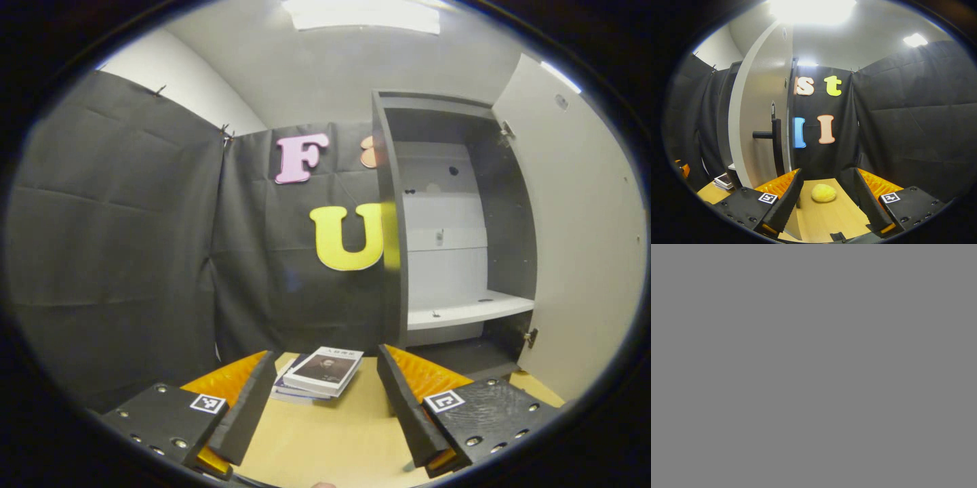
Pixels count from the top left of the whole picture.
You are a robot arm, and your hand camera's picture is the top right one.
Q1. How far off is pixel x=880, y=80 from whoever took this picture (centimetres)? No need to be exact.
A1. 66 centimetres

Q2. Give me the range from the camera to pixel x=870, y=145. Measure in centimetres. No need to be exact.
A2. 74 centimetres

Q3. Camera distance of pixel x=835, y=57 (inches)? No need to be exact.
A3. 46 inches

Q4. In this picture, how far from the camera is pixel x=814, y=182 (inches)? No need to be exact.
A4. 28 inches

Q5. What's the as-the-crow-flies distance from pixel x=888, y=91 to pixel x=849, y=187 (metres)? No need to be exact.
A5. 0.97 metres

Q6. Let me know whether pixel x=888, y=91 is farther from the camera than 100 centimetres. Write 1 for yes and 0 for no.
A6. 0

